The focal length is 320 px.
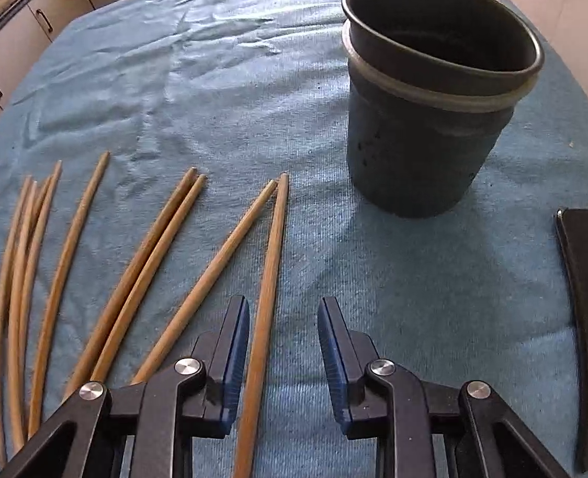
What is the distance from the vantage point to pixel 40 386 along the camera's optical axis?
0.453ft

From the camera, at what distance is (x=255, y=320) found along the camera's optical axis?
0.149 metres

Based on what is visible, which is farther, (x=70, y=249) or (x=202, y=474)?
(x=70, y=249)

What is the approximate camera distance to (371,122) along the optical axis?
0.387 feet

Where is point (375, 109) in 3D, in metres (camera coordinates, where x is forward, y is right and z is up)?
(0.110, 0.031, 0.048)

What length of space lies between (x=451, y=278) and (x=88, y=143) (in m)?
0.274

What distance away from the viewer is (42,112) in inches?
9.91

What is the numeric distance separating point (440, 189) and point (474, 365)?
86 millimetres

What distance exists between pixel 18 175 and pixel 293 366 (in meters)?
0.296

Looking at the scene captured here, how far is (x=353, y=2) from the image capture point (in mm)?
98

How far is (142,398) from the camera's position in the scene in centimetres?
6.6

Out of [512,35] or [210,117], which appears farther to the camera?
[210,117]

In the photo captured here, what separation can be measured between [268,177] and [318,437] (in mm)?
139

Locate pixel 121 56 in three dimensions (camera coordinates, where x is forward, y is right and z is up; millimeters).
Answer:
(267, -183, 193)

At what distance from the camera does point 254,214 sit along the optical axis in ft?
0.559

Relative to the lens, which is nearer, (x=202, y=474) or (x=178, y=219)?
(x=202, y=474)

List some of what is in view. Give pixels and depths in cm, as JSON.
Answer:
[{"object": "dark cylindrical perforated holder", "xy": [433, 97], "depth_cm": 8.6}]

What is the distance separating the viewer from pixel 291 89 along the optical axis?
209mm
